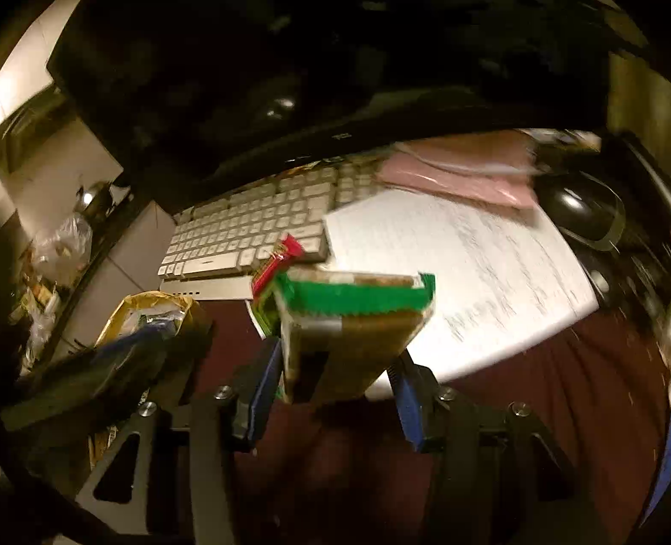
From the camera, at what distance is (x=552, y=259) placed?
15.5 cm

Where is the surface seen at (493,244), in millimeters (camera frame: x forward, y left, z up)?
(180, -125, 23)

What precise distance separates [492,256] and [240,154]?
0.316 m

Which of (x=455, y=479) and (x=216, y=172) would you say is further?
(x=216, y=172)

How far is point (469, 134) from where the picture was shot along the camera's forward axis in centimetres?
24.8

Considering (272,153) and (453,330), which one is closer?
(453,330)

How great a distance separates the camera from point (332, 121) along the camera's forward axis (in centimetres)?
26.5

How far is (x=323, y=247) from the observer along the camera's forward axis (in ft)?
0.808

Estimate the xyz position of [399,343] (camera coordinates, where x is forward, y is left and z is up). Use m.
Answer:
(0.082, -0.021, -0.023)

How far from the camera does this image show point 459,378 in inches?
5.80

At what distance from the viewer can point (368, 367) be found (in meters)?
0.095

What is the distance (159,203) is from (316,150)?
0.316 metres

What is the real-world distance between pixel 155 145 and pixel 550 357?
50.5 centimetres

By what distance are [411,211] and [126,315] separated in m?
0.400

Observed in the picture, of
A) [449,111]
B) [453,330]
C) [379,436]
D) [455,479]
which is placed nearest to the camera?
[455,479]

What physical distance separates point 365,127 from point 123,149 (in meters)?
0.382

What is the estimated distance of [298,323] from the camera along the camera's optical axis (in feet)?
0.221

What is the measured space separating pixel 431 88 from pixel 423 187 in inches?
4.55

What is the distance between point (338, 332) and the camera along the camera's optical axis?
0.071 metres

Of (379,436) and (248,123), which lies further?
(248,123)

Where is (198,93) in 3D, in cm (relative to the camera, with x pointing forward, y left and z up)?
(22.9, 16.3, 21.7)

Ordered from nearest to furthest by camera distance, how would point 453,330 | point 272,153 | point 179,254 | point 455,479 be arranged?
point 455,479, point 453,330, point 272,153, point 179,254

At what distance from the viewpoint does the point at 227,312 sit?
0.268 metres
